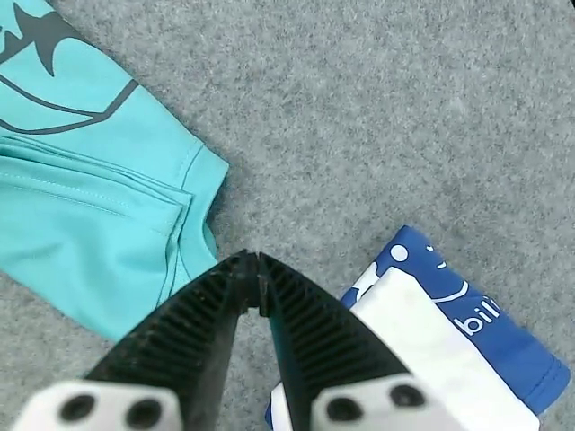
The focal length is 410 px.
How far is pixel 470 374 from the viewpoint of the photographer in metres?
0.275

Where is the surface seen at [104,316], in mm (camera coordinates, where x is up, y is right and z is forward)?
(-63, -105, 243)

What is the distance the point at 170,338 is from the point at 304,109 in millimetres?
188

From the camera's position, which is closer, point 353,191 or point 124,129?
point 124,129

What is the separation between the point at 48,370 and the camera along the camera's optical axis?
243 millimetres

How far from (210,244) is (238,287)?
13.4 centimetres

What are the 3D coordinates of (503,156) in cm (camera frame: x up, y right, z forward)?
(3.7, 15.4, 28.7)

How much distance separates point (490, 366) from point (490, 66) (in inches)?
8.00

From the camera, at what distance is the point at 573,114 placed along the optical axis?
293 mm

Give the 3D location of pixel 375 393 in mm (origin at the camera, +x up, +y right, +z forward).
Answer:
(-34, 17, 77)

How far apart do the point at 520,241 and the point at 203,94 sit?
24.7 cm

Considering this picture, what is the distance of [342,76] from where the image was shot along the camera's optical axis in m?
0.254

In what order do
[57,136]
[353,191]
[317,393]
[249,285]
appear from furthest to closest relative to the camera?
1. [353,191]
2. [57,136]
3. [249,285]
4. [317,393]

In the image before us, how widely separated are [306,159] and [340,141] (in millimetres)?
25

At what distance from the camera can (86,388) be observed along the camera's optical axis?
0.076 meters

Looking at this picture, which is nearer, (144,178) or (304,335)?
(304,335)

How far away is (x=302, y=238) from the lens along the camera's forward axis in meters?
0.264

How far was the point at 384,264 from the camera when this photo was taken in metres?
0.264

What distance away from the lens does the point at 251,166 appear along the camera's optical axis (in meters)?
0.251

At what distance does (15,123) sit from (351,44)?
7.74 inches

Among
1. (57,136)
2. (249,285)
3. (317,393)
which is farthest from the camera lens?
(57,136)

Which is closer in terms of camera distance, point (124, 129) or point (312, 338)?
point (312, 338)

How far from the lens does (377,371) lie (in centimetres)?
8.6
